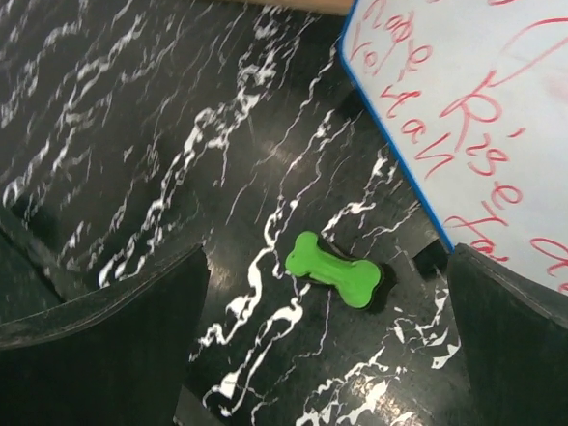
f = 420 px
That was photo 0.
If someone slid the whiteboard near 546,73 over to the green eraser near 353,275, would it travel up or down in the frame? down
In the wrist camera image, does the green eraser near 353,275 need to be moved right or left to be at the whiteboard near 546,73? right
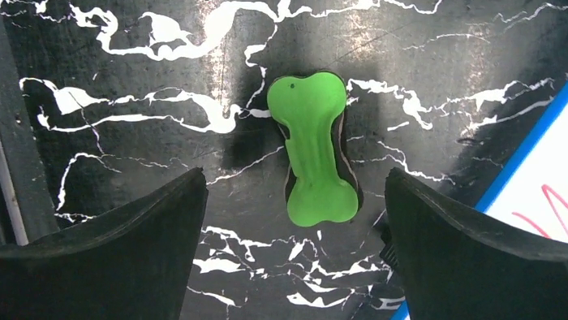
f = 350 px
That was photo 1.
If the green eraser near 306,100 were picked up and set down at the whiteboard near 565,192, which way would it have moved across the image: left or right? right
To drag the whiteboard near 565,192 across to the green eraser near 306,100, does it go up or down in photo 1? up
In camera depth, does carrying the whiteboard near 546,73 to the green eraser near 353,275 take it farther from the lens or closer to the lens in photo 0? farther
